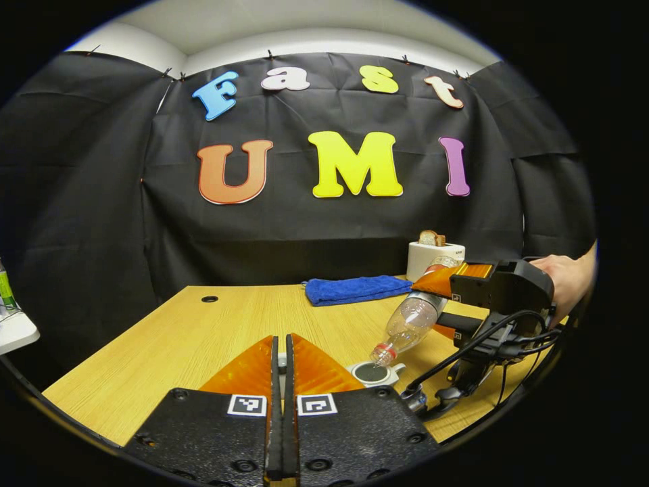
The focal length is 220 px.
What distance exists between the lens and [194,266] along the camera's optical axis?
720 mm

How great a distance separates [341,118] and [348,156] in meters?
0.21

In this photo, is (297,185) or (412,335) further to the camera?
(297,185)

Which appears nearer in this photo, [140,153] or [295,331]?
[295,331]

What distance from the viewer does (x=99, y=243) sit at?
0.42m

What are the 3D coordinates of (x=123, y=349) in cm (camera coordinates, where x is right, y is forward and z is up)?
(-35.2, 21.4, -22.5)

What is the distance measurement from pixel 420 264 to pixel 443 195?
357 millimetres

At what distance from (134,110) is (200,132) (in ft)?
1.32

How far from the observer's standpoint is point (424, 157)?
0.77 metres

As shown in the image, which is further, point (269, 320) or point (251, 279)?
point (251, 279)

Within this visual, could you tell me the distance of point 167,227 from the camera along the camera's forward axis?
686 mm

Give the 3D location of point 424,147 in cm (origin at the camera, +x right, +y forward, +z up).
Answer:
(44.6, 76.7, 45.2)

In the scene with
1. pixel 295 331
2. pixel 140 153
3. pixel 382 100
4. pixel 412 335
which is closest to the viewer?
pixel 412 335

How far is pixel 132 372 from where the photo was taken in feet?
0.56

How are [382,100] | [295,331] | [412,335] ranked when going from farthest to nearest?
[382,100] → [295,331] → [412,335]

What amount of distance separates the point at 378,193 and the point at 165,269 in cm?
89.6

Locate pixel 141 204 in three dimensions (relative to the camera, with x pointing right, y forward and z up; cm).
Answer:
(-72.5, 62.7, 19.1)

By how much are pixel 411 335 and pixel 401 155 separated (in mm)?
772

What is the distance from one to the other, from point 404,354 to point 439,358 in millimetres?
69

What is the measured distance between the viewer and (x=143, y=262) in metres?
0.62

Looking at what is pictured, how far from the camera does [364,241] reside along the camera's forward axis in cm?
75.5

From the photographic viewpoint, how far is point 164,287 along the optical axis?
2.244 feet

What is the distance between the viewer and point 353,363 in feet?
0.98
